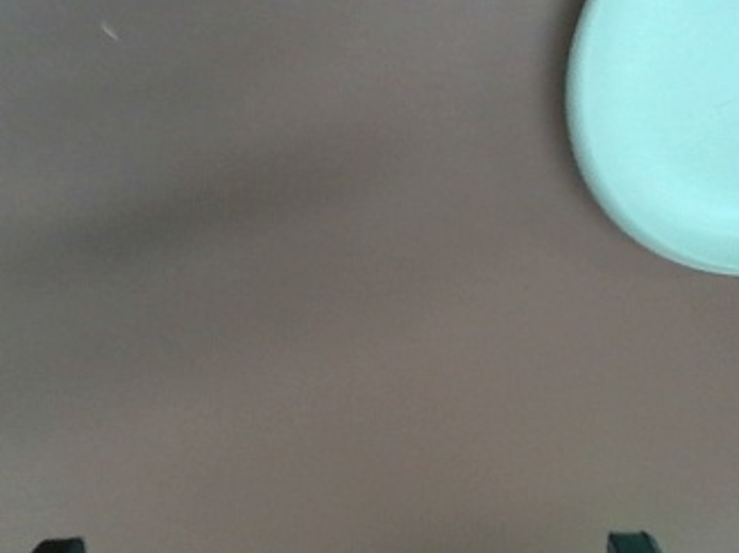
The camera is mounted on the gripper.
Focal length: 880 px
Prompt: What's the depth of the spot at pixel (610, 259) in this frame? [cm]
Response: That's 47.9 cm.

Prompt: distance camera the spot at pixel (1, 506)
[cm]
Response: 57.5 cm.

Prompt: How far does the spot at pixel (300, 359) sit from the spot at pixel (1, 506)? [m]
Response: roughly 0.227 m

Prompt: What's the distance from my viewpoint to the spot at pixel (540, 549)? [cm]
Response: I'd estimate 60.2 cm.

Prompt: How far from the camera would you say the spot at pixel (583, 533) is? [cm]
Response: Depth: 59.5 cm.

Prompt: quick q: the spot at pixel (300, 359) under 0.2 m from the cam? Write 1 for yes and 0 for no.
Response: 0

